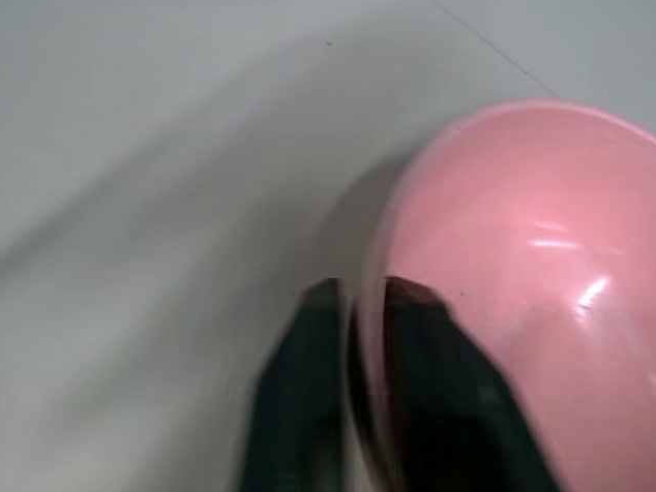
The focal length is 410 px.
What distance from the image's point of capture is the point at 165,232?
122 mm

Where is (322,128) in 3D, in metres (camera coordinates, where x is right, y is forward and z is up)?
(-0.002, 0.155, 0.045)

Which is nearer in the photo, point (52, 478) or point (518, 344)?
point (52, 478)

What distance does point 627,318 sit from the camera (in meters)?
0.140

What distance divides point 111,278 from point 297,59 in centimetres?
11.0

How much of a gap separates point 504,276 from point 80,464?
0.128 meters

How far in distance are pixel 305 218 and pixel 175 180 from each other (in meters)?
0.044

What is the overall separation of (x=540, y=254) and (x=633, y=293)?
37mm

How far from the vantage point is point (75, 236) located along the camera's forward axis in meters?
0.114

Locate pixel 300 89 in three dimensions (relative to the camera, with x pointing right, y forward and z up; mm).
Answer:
(-11, 159, 61)

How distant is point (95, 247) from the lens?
0.115 metres

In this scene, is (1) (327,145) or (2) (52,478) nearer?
(2) (52,478)

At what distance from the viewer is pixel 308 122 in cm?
15.4

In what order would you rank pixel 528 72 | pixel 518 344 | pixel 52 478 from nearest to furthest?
pixel 52 478
pixel 518 344
pixel 528 72

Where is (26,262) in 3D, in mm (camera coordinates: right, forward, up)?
(-81, 107, -4)

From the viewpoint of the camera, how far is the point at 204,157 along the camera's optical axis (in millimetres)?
135

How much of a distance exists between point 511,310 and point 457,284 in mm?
23

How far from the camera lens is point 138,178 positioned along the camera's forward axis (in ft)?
0.413

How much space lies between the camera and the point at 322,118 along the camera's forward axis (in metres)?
0.157

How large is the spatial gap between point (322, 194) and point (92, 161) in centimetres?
7.4

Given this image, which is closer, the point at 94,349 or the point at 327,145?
the point at 94,349

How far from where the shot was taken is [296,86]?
0.158 m

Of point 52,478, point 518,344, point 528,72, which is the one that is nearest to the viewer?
point 52,478
